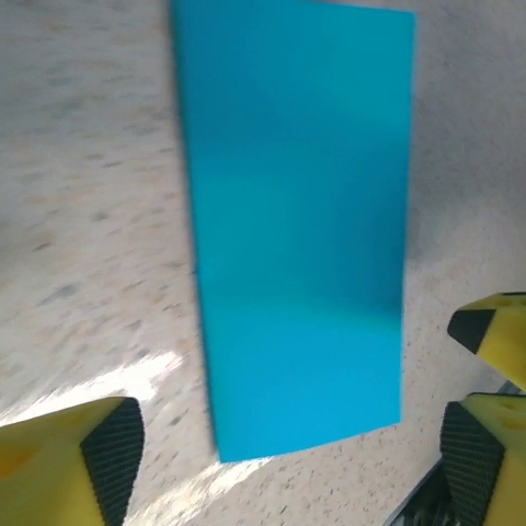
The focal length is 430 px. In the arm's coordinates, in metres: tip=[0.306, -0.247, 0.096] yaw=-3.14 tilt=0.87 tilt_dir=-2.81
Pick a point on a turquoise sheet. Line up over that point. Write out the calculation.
Turquoise sheet: pixel (294, 88)
Where the gripper would land: (112, 323)
Offset right in the picture ≈ 0.080 m
Offset up in the picture ≈ 0.086 m
Picture right, in the arm's axes = (cos(yaw), sin(yaw)) = (cos(-3.14), sin(-3.14)) = (-1.000, -0.002)
Picture up, in the arm's axes = (-sin(yaw), cos(yaw)) = (0.002, -1.000)
Move = offset right * picture right + offset up * picture up = 0.080 * (-1.000, -0.002) + 0.086 * (0.002, -1.000) = (-0.080, -0.086) m
Goal = tip + move = (0.306, -0.247) + (-0.080, -0.086) = (0.226, -0.333) m
Distance to move = sqrt((-0.080)^2 + (-0.086)^2) = 0.117 m
Lined up already (within 0.02 m)? 0.117 >= 0.02, so no
